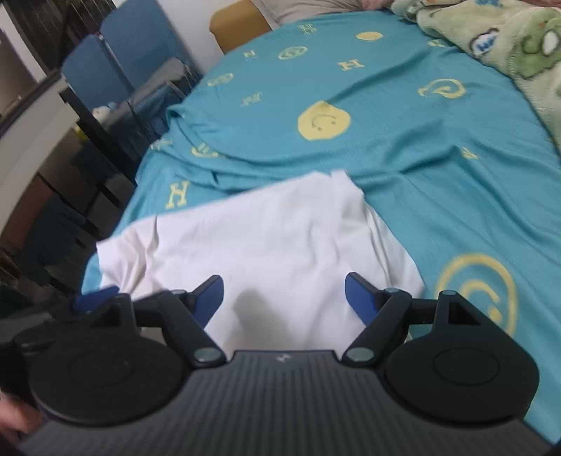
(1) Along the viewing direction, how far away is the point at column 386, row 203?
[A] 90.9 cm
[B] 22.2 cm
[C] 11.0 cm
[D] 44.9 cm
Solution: [B] 22.2 cm
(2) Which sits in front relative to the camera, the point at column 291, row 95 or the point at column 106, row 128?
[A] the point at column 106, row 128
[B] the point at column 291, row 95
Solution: [B] the point at column 291, row 95
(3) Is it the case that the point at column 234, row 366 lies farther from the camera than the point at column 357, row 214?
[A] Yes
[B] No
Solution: [B] No
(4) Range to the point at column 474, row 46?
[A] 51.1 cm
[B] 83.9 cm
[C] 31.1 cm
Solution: [C] 31.1 cm
